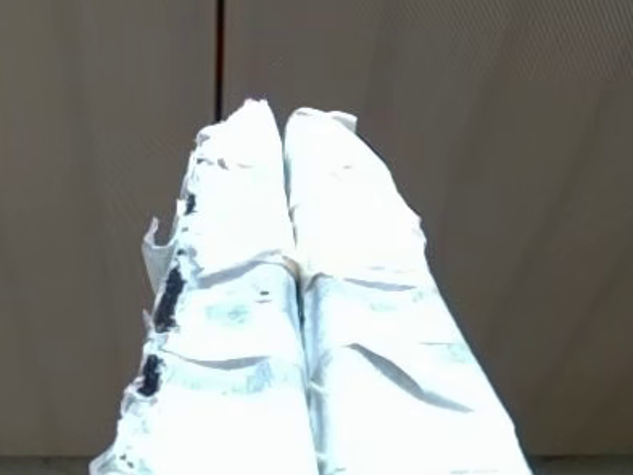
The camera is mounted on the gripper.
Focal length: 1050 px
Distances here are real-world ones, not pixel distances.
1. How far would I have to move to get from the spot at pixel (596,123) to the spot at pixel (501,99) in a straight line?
I get 4.3 cm.
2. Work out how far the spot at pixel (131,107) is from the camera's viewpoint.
It's 38.8 cm away.
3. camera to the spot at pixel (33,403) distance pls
That's 61.3 cm.
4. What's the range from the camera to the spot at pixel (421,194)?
Its depth is about 45.5 cm.
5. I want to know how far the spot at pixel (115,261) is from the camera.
The depth is 48.2 cm.
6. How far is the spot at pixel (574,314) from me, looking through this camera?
55.9 cm.
